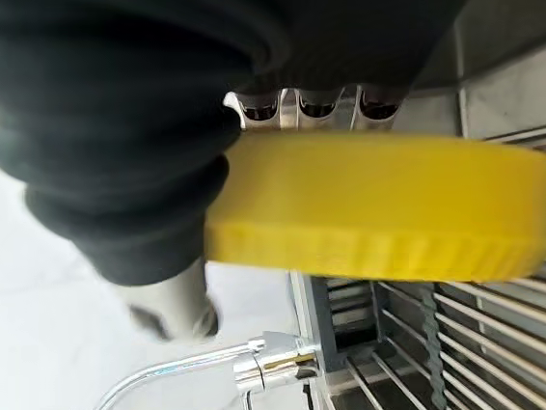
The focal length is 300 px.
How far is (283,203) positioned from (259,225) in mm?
11

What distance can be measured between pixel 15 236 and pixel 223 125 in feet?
1.568

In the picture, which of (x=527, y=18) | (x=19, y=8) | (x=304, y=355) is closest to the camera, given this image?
(x=19, y=8)

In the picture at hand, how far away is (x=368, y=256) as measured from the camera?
101mm

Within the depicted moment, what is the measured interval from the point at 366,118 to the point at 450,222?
56 mm

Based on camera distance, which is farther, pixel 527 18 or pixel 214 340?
pixel 214 340

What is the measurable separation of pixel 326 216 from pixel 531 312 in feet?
0.413

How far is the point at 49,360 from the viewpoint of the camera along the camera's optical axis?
0.423 m

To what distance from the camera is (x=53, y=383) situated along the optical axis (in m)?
0.426

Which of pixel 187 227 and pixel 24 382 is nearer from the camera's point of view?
pixel 187 227

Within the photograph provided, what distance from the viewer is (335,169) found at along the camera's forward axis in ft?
0.313

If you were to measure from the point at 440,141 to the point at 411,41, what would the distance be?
36mm

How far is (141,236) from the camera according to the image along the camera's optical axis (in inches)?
2.77

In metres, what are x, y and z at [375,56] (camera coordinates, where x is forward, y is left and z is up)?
(0.077, -0.025, 0.037)

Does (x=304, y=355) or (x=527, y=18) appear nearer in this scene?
(x=527, y=18)

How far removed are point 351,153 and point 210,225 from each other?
5.0 centimetres

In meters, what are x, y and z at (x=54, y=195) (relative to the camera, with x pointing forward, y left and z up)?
(0.060, 0.043, 0.002)

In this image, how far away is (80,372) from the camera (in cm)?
43.3

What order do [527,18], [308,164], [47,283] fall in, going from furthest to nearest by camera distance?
[47,283], [527,18], [308,164]

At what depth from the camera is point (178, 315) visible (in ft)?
0.322

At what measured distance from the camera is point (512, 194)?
9.6cm

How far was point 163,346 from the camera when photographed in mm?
453

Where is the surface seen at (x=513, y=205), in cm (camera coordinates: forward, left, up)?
(9.7, -7.6, 0.0)
